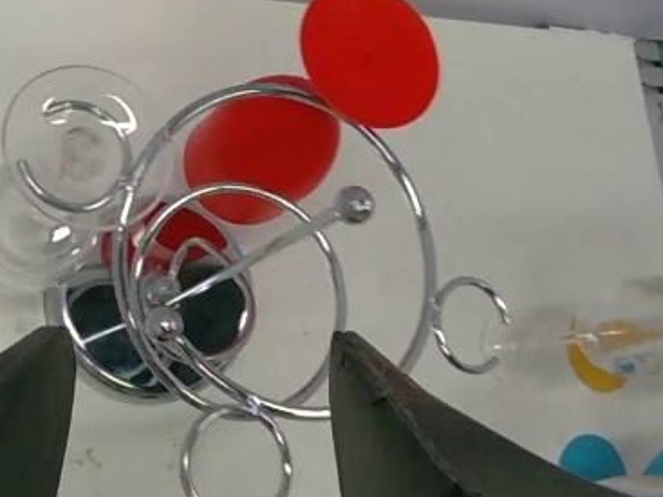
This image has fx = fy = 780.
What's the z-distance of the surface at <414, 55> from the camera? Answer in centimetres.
38.8

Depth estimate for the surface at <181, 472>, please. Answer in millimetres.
524

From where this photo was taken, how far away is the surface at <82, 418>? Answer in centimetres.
50.5

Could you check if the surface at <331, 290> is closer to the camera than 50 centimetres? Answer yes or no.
No.

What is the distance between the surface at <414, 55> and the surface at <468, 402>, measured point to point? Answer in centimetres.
35.4

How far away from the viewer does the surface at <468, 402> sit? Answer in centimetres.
65.7

